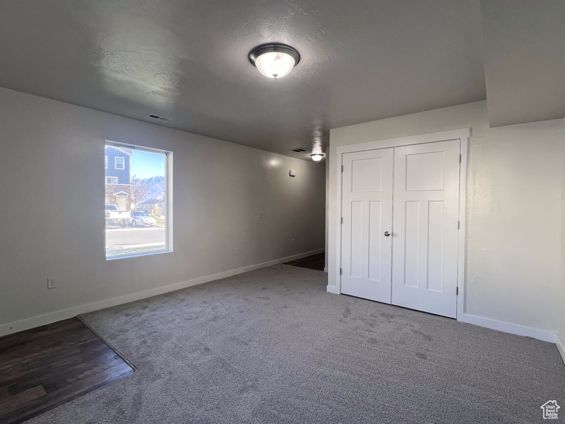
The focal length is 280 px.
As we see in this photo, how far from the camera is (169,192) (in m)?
4.38

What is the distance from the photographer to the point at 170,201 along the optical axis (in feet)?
14.3

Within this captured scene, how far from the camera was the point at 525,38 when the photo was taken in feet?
4.67

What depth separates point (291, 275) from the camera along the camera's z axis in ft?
17.5

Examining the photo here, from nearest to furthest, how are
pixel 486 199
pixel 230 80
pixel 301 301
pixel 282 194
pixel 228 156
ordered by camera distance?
1. pixel 230 80
2. pixel 486 199
3. pixel 301 301
4. pixel 228 156
5. pixel 282 194

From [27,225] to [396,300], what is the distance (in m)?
4.52

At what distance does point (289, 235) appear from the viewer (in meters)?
6.84

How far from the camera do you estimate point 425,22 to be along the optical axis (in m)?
1.80

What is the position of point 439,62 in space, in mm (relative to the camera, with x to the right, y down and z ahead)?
(1287, -1228, 2266)

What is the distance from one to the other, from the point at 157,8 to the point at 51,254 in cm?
300

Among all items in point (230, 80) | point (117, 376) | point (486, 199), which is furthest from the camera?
point (486, 199)

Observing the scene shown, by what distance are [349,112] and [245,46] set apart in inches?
72.0

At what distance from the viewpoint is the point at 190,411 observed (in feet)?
5.90

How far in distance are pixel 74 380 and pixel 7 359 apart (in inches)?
33.0

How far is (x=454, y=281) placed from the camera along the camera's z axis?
129 inches

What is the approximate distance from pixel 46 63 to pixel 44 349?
258 cm

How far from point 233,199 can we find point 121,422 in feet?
13.0

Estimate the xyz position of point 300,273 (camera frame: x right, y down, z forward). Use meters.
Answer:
(0.37, 1.22, 5.55)

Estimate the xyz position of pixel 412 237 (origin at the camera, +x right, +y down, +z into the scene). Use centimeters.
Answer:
(169, 33, 359)

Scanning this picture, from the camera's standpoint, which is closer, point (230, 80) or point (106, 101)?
point (230, 80)

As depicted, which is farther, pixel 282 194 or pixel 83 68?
pixel 282 194

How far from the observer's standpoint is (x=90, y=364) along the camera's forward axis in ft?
7.73
